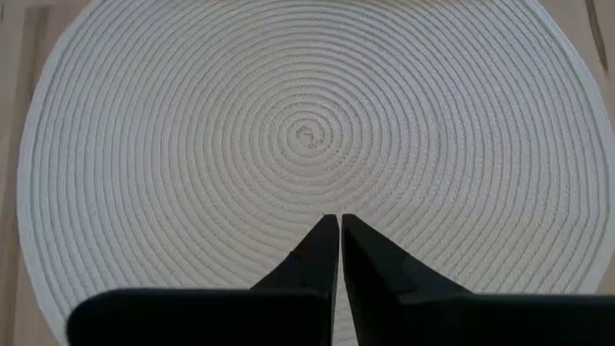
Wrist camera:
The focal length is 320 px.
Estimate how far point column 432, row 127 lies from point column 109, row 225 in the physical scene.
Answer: 20.6 centimeters.
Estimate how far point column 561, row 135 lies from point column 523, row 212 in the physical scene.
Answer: 5.6 centimeters.
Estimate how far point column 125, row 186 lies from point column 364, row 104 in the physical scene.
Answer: 15.7 centimeters.
